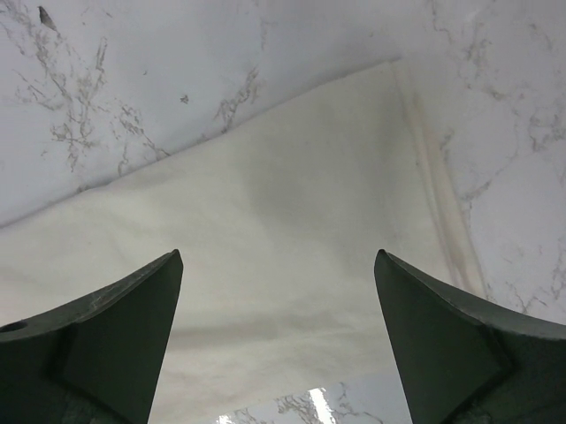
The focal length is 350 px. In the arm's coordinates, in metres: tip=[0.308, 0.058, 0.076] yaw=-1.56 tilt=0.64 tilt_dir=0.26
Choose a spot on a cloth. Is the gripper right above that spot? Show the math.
Cloth: pixel (278, 211)
Going straight down, the gripper lands at: (297, 221)
Error right in the image ≈ -0.011 m
Error up in the image ≈ 0.006 m
Image right, in the arm's axes = (cos(yaw), sin(yaw)) = (cos(-1.56), sin(-1.56)) = (0.011, -1.000)
Image up, in the arm's axes = (-sin(yaw), cos(yaw)) = (1.000, 0.011)
Move = error right × image right + error up × image up = -0.011 × (0.011, -1.000) + 0.006 × (1.000, 0.011) = (0.006, 0.011) m
Target = tip + move = (0.308, 0.058) + (0.006, 0.011) = (0.314, 0.069) m
Length of the move = √(0.006² + 0.011²) = 0.013 m
Lined up (within 0.02 m)? 0.013 < 0.02, so yes
